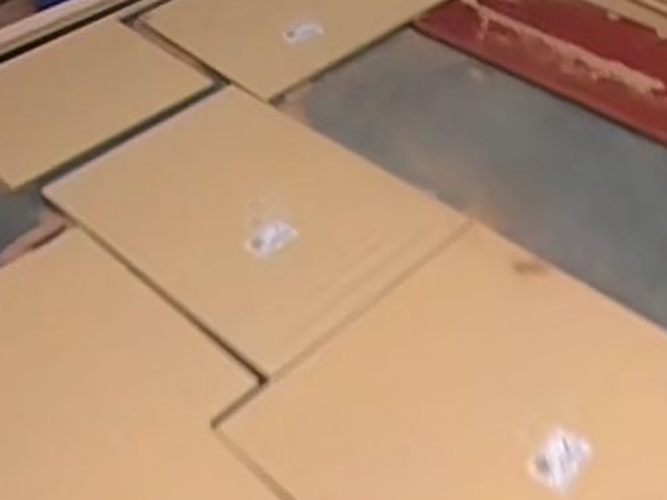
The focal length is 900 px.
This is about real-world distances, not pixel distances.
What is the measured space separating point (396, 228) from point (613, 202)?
0.853ft

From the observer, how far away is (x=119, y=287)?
1.041 m

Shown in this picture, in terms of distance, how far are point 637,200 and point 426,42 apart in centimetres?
45.7

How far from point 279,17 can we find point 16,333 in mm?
692

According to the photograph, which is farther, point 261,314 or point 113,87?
point 113,87

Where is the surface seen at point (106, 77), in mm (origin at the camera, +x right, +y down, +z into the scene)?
(-339, -259, 1367)

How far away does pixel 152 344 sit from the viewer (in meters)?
0.966

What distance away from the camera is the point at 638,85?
1208 millimetres

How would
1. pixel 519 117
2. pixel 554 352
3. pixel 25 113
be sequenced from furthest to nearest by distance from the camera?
pixel 25 113 > pixel 519 117 > pixel 554 352

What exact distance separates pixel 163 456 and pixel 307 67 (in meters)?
0.687

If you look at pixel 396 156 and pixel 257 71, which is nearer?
pixel 396 156

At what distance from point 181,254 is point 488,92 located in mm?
473

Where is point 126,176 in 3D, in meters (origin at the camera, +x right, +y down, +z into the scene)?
(-0.268, -0.096, 1.185)

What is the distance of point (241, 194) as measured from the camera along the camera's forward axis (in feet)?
3.757

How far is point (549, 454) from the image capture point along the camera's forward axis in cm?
83.4

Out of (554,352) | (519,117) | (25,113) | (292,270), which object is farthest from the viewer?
(25,113)

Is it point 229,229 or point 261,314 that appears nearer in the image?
point 261,314

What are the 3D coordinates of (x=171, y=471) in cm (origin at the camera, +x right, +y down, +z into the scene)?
(-14.7, 20.2, 84.0)

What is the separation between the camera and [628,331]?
0.934m

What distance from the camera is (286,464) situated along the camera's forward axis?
2.822 ft

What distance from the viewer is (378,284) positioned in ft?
3.340

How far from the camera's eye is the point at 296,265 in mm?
1048

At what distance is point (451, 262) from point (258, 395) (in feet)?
0.883
